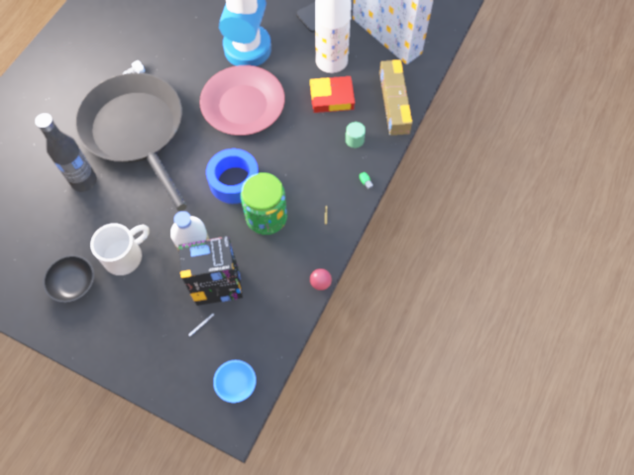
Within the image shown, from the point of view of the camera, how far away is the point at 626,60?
2450 millimetres

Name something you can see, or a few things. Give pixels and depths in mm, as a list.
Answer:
- bottle (66,155): 1319 mm
- bowl (68,278): 1356 mm

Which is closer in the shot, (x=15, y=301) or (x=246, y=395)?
(x=246, y=395)

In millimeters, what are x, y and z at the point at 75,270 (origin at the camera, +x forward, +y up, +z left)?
(1363, -69, 503)

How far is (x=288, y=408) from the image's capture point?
6.321ft

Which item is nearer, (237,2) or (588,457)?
(237,2)

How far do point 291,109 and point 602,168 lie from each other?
1274 mm

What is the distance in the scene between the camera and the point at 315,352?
199.5 cm

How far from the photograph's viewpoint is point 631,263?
6.925 ft

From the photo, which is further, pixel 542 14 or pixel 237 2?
pixel 542 14

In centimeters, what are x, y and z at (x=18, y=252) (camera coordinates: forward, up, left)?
(138.5, -3.3, 63.3)

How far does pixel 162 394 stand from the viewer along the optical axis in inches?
49.61

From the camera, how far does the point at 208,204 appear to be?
1.431 meters

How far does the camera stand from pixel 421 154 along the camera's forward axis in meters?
2.285

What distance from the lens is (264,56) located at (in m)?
1.571

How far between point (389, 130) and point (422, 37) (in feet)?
0.797

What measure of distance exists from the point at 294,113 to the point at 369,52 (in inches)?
10.00

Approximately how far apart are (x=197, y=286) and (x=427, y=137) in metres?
1.319
